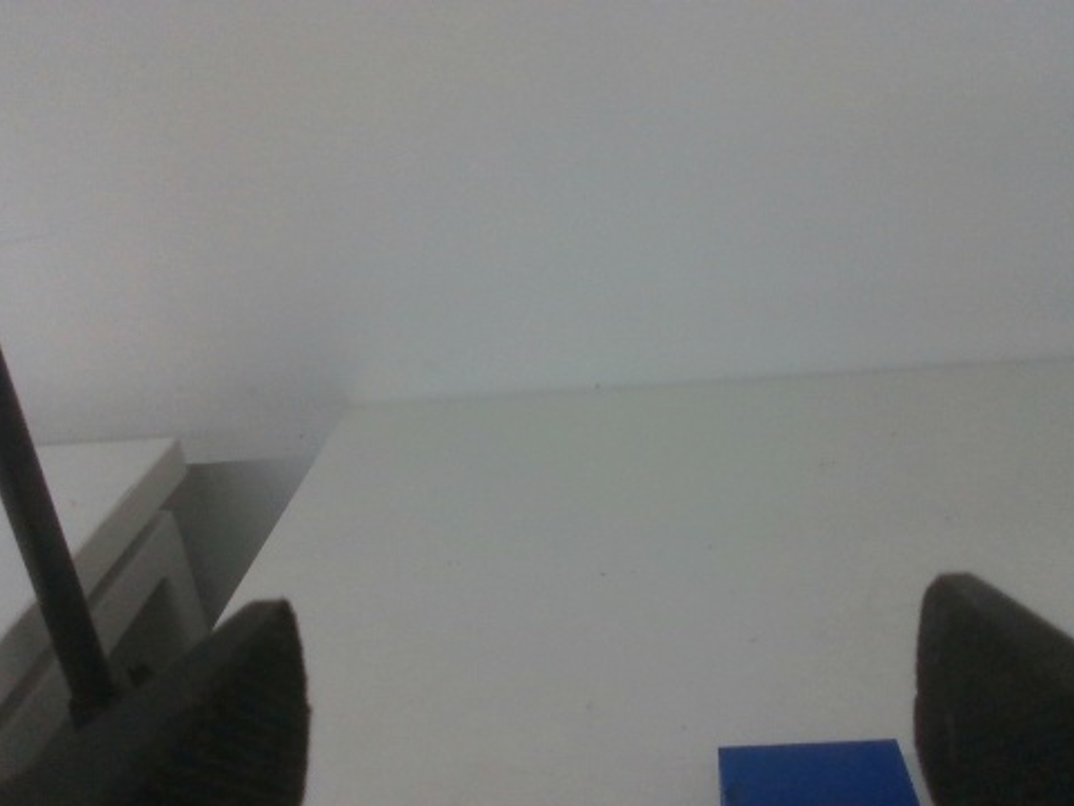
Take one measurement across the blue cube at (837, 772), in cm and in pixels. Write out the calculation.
Real span ≈ 4.9 cm
Edges: (719, 772), (907, 772)
Span in pixels = 907 − 719 = 188 px
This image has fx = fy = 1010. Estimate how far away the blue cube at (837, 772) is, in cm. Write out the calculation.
Depth = focal length × real span / span in pixels = 1010 × 4.9 / 188 = 26.3 cm
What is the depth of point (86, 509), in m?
0.572
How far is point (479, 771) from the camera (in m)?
0.356
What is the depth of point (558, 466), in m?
0.560
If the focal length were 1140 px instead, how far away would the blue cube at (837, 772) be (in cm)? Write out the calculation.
Depth = focal length × real span / span in pixels = 1140 × 4.9 / 188 = 29.7 cm
